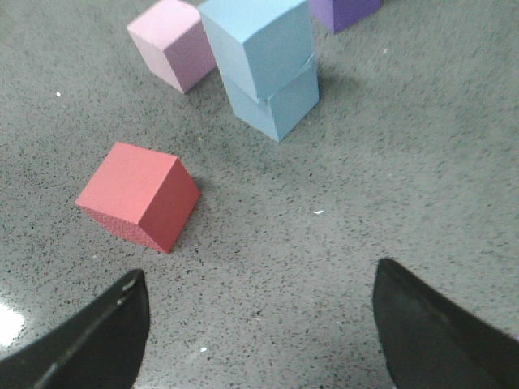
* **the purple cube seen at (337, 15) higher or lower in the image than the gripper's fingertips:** higher
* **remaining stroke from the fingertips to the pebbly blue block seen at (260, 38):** 0.202 m
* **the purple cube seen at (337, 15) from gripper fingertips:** 0.376 m
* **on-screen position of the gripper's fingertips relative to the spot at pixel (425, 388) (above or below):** above
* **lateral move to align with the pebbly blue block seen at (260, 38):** 0.002 m to the left
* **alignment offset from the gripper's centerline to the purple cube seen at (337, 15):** 0.078 m to the right, 0.089 m up
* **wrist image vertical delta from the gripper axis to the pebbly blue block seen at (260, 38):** 0.069 m up
